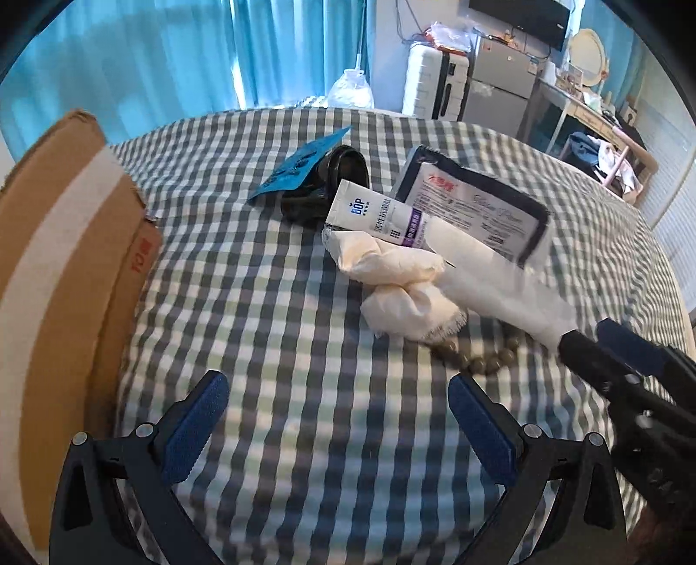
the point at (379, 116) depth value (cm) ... 24.6
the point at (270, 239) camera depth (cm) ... 19.6
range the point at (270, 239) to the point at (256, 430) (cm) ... 13.5
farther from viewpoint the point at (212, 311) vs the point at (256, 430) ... point at (212, 311)
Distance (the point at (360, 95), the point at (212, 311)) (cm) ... 133.0
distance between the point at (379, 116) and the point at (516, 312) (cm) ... 24.4
